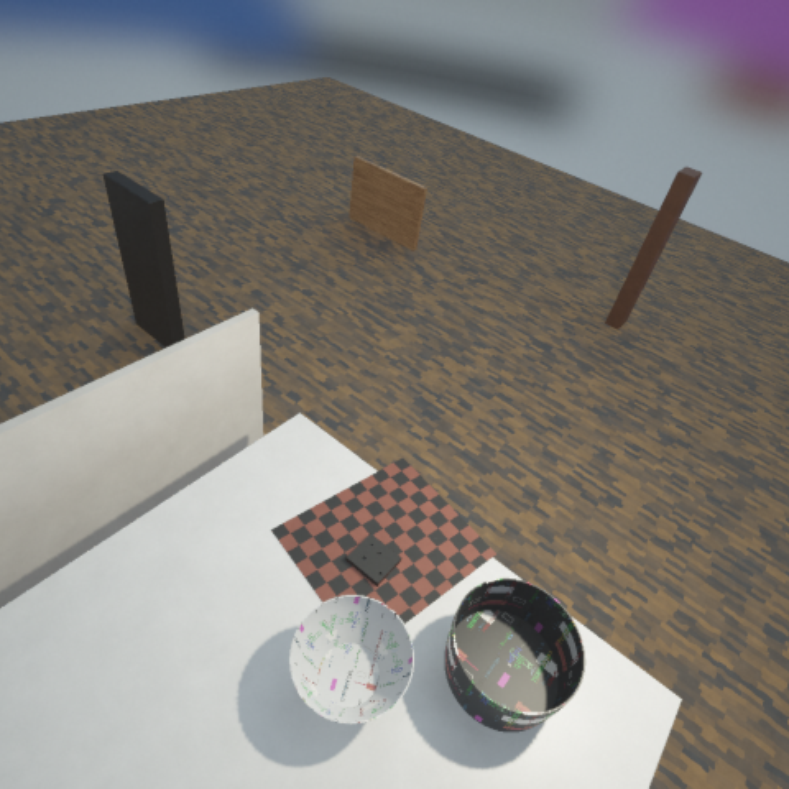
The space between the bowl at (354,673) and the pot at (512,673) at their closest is 2.2 in.
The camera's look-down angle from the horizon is 42 deg.
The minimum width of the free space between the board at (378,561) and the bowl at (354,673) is 3.3 in.
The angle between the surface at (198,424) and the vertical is 0 deg.
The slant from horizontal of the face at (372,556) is 0 deg.
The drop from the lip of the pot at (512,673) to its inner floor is 3.8 in.
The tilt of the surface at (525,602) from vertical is 4 deg.
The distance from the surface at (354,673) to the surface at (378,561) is 7.6 in.
